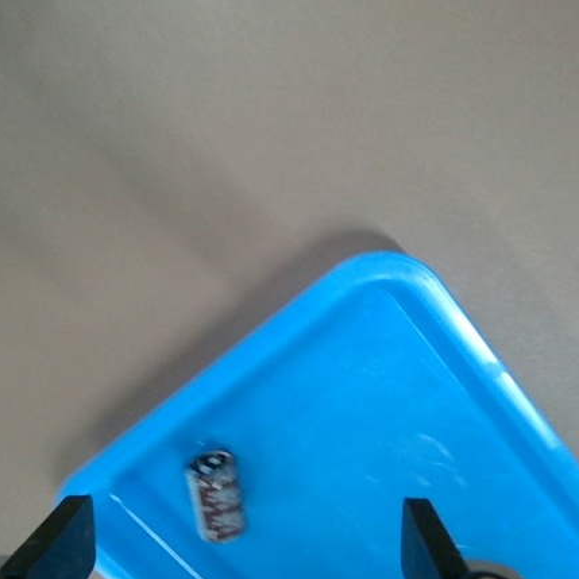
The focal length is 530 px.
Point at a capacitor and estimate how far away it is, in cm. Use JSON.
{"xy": [212, 474], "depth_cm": 29.6}
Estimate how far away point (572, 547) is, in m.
0.33
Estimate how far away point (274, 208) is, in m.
0.28
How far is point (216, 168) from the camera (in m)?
0.27
